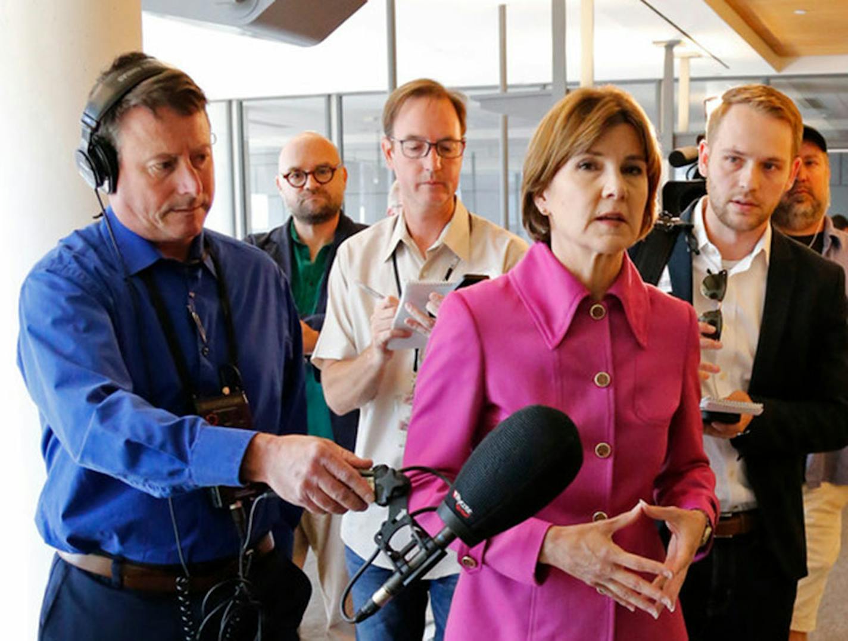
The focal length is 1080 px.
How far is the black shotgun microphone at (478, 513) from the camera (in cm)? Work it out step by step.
Edges: (345, 591), (581, 443)
True span parallel to the image plane ~ 35.0 cm
Apparent span = sqrt((581 - 345)**2 + (591 - 443)**2) = 279 px
Distance from the camera = focal length * true span / apparent span = 1080 * 35.0 / 279 = 135.5 cm
